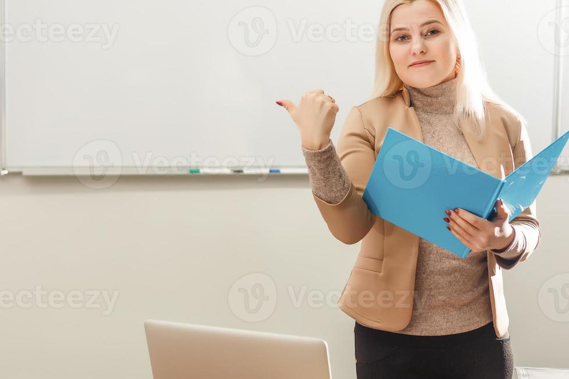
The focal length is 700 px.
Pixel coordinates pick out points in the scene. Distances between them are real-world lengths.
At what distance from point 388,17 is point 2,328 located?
1598 mm

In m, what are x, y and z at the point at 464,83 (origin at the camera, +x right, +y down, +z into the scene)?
(0.42, -0.25, 1.64)

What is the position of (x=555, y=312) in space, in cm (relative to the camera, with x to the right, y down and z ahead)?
(102, 46, 264)

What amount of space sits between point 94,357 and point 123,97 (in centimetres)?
88

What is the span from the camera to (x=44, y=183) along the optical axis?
2322mm

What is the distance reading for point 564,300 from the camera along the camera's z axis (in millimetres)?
2642

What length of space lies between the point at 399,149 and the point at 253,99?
117 centimetres

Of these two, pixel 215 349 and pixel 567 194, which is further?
pixel 567 194

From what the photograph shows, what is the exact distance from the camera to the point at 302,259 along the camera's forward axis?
2.49 meters

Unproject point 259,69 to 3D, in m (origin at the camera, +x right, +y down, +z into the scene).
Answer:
(-0.09, -0.41, 2.41)

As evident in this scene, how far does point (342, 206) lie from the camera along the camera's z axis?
1.49 meters

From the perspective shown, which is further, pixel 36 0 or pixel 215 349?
pixel 36 0

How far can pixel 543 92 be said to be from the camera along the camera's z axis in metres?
2.58

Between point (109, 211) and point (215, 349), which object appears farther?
point (109, 211)

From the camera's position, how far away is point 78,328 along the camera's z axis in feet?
7.78

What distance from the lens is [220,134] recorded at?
7.85 ft

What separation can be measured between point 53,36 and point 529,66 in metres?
1.67

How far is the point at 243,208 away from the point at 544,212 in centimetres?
112

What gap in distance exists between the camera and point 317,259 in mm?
2497

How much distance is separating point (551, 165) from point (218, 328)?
75 cm

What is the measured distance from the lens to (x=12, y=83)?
2271mm
